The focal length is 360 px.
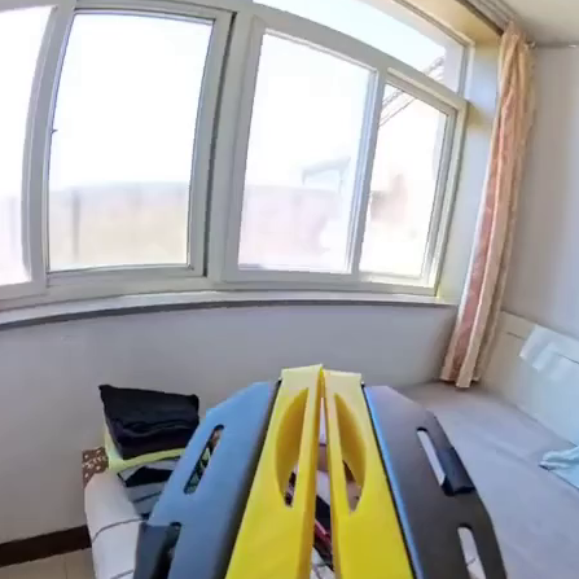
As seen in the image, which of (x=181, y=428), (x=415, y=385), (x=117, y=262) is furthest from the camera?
(x=415, y=385)

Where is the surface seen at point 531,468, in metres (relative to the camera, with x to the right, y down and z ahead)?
(1.092, 0.724, 1.249)

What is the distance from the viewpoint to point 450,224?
2.226m

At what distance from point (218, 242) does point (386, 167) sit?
3.411 ft

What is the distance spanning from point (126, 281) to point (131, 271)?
4.6cm

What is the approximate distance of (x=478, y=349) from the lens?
6.430 feet

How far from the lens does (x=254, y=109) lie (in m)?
1.604

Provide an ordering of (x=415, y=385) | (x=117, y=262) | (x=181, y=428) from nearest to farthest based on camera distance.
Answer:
(x=181, y=428), (x=117, y=262), (x=415, y=385)

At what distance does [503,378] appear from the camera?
6.560 ft

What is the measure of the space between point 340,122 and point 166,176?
34.52 inches

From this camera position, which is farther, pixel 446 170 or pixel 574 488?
pixel 446 170

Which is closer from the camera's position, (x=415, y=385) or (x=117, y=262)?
(x=117, y=262)

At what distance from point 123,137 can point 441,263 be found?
188.1 centimetres

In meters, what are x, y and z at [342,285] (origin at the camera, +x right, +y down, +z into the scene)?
(0.274, -0.025, 1.926)

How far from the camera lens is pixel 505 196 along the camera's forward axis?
1.863 meters

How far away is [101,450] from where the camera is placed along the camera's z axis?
1.190 metres

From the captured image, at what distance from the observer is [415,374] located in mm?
2049

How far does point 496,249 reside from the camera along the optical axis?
189.7 centimetres

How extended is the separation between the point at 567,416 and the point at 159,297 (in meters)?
2.171

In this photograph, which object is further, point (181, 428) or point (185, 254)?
point (185, 254)

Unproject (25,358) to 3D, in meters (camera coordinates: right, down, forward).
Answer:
(-0.980, 0.169, 1.159)

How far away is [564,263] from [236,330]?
6.028 feet

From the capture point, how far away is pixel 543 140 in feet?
6.237
